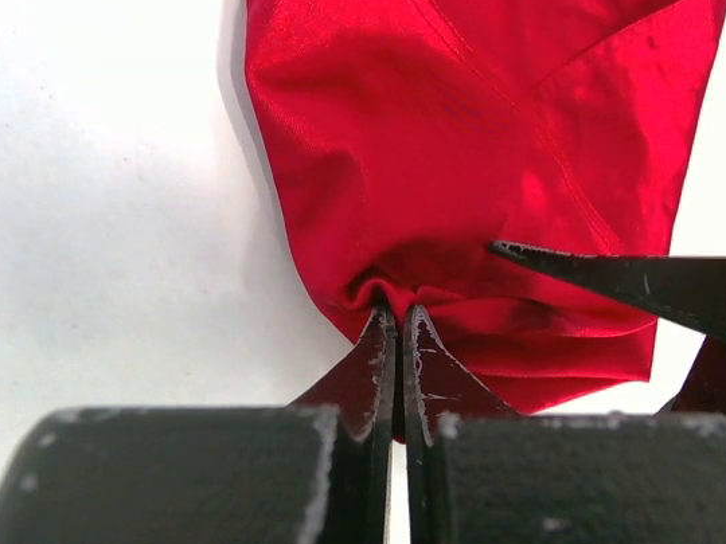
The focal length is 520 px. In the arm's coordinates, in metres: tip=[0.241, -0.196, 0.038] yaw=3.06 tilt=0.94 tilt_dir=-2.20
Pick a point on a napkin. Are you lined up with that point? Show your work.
Napkin: at (442, 104)
Spot straight below the gripper: (361, 306)
Gap right in the picture ≈ 0.036 m
Gap up in the picture ≈ 0.066 m
Picture right, in the arm's axes = (cos(yaw), sin(yaw)) = (cos(3.06), sin(3.06)) = (-0.997, 0.082)
Picture up, in the arm's axes = (-sin(yaw), cos(yaw)) = (-0.082, -0.997)
Move = gap right × picture right + gap up × picture up = 0.036 × (-0.997, 0.082) + 0.066 × (-0.082, -0.997) = (-0.041, -0.063) m
Target = tip + move = (0.241, -0.196) + (-0.041, -0.063) = (0.200, -0.259) m
Distance to move = √((-0.041)² + (-0.063)²) = 0.075 m
Lined up (within 0.02 m)? 0.075 ≥ 0.02, so no
